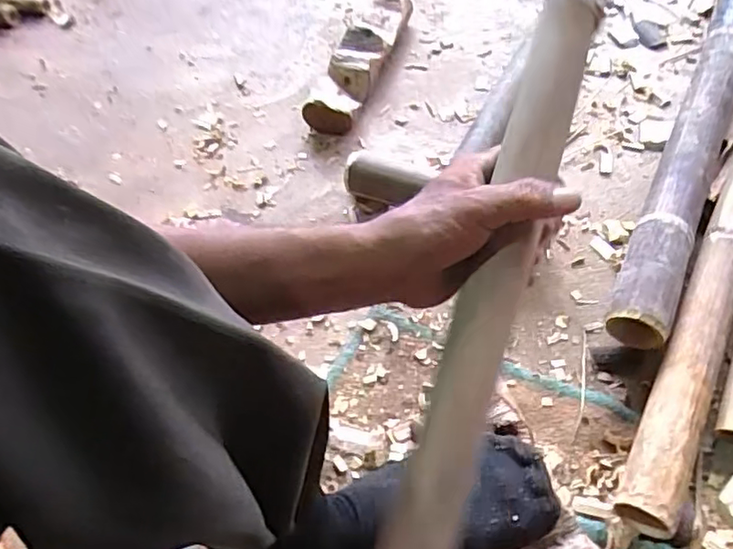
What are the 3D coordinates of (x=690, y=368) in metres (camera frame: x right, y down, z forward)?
(0.302, 0.088, 0.515)

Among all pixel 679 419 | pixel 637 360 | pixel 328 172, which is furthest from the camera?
pixel 328 172

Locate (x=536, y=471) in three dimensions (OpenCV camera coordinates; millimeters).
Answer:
(140, 160, 472)

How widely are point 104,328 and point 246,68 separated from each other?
31.52 inches

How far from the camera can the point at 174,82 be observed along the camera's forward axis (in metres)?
0.927

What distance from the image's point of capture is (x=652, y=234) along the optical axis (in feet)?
1.934

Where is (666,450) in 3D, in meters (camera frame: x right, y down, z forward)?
(0.259, 0.151, 0.480)

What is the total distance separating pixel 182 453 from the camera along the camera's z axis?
244 mm

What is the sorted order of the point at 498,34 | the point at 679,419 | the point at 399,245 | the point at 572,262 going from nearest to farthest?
the point at 399,245
the point at 679,419
the point at 572,262
the point at 498,34

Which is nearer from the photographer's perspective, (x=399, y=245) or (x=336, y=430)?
(x=399, y=245)

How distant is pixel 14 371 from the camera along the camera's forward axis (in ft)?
0.658

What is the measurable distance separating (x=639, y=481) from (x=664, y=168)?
0.370 m

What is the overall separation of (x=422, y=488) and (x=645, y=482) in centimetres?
24.4

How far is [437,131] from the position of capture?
809 mm

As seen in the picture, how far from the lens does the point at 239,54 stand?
3.146ft

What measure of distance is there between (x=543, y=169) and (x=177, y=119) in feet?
2.102

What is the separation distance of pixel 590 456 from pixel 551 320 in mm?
153

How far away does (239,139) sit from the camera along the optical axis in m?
0.850

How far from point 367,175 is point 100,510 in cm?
52.7

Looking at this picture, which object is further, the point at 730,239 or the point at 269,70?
the point at 269,70

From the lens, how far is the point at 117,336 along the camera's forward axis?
0.218 metres

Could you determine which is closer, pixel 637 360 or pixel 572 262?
pixel 637 360

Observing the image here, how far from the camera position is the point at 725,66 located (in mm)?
731
